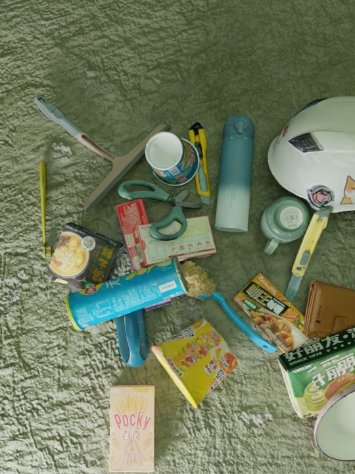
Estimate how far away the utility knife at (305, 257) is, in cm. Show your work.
Edge pixels: (326, 206), (286, 297)
Real size across the view: about 18.4 cm
Apparent size = sqrt((326 - 286)^2 + (297 - 206)^2) = 99 px
Focal length: about 600 px
Distance = focal length * real size / apparent size = 600 * 18.4 / 99 = 111.5 cm
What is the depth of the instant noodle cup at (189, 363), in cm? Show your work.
Edge pixels: (152, 345), (197, 407)
Real size across the view: about 13.8 cm
Apparent size = sqrt((197 - 152)^2 + (407 - 345)^2) = 77 px
Distance = focal length * real size / apparent size = 600 * 13.8 / 77 = 107.5 cm
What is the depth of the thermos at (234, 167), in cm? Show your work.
Edge pixels: (240, 115), (230, 232)
Real size across the view: about 22.5 cm
Apparent size = sqrt((240 - 230)^2 + (232 - 115)^2) = 117 px
Distance = focal length * real size / apparent size = 600 * 22.5 / 117 = 115.4 cm
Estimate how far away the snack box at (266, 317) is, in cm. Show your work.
Edge pixels: (245, 285), (302, 345)
Real size across the view: about 15.8 cm
Apparent size = sqrt((302 - 245)^2 + (345 - 285)^2) = 83 px
Distance = focal length * real size / apparent size = 600 * 15.8 / 83 = 114.2 cm
